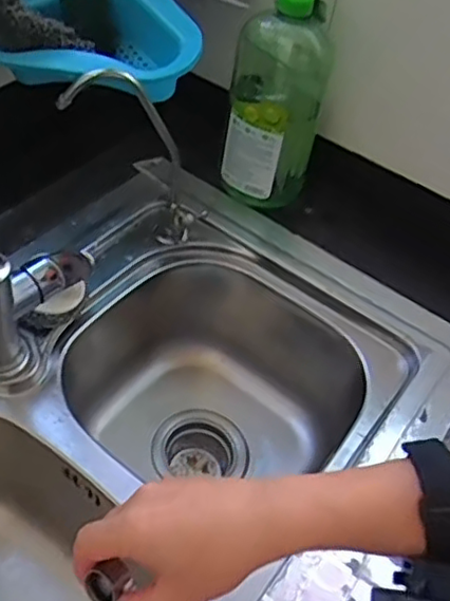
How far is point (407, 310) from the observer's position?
2.505ft

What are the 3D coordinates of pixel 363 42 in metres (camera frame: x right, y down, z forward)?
(0.195, -0.363, 0.939)

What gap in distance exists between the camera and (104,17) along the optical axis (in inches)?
29.23

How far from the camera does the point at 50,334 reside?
665 millimetres

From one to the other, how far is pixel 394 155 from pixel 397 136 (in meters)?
0.06

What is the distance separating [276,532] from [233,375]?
50.7cm

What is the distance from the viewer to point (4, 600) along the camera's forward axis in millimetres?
676

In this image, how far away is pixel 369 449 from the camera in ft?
2.06

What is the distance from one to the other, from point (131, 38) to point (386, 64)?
1.348ft

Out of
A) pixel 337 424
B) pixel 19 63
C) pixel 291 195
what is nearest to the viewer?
pixel 19 63

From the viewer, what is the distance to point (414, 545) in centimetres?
36.8

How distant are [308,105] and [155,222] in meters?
0.24

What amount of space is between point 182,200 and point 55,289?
0.927ft

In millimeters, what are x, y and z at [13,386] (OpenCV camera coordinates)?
(-203, 81, 641)

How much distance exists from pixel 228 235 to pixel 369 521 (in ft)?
1.64

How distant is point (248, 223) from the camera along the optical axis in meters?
0.83

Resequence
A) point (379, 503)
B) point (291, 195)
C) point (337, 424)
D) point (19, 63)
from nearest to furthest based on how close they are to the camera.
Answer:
point (379, 503) < point (19, 63) < point (337, 424) < point (291, 195)

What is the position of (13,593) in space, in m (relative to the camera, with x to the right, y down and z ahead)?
(-0.211, 0.290, 0.680)

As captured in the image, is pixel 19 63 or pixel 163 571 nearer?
pixel 163 571

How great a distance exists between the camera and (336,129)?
1206 millimetres

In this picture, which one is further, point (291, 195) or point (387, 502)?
point (291, 195)

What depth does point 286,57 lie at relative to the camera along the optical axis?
734 mm
